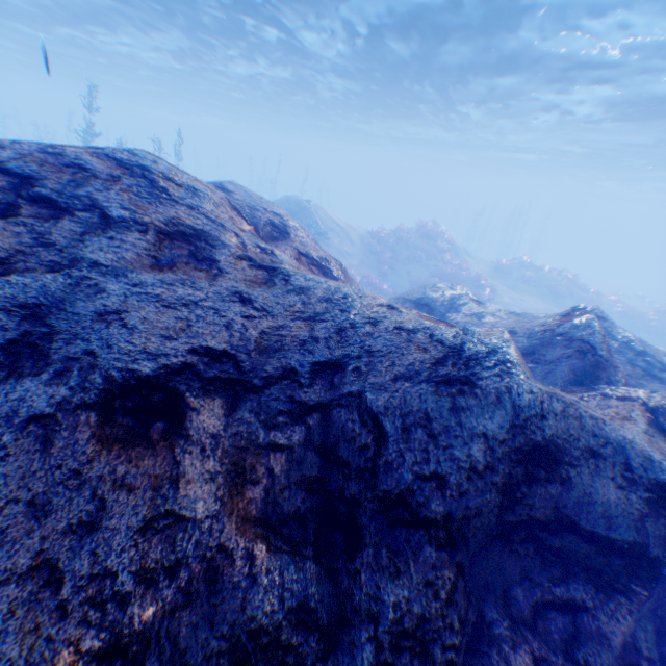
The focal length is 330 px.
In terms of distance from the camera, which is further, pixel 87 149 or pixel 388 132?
pixel 388 132

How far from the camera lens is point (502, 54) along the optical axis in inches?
624

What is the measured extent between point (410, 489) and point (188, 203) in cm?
404

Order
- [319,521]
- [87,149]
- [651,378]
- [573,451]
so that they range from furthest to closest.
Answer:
[651,378] → [87,149] → [573,451] → [319,521]

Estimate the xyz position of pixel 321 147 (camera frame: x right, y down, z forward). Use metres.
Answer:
(-2.29, -35.56, 63.75)

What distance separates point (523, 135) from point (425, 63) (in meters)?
16.7

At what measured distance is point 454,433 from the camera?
10.1 ft

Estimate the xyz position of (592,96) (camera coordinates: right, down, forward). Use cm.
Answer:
(1463, -1334, 1877)

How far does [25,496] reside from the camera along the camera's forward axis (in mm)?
2148

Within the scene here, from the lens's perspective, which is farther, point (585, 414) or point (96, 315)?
point (585, 414)

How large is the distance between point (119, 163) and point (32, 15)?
1193 inches

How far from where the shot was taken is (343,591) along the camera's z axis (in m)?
2.67

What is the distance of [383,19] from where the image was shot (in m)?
14.6

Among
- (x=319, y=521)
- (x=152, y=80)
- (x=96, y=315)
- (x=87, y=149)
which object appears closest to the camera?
(x=96, y=315)

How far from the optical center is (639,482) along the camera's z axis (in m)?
3.53

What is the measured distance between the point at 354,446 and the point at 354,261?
19304 mm

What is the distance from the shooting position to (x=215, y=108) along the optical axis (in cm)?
4288

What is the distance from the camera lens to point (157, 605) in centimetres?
212

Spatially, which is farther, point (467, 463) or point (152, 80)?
point (152, 80)

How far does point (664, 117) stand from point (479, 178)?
54.3 m

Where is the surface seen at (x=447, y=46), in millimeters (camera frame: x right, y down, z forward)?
(5514, -13748, 15969)

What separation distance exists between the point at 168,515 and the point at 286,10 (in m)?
20.7

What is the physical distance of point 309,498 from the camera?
3080 millimetres
